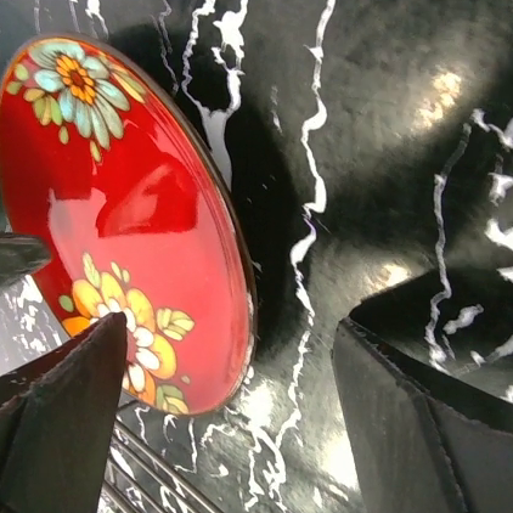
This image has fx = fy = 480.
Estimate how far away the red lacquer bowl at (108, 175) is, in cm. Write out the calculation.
Physical size ≈ 14.9 cm
Edge pixels: (44, 36), (206, 410)
Size in pixels = √((206 − 44)² + (410 − 36)²) = 408 px
Distance = focal length × physical size ÷ size in pixels = 480 × 14.9 ÷ 408 = 17.5 cm
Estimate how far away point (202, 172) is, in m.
0.136
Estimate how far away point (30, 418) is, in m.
0.078
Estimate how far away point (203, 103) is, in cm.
15.3
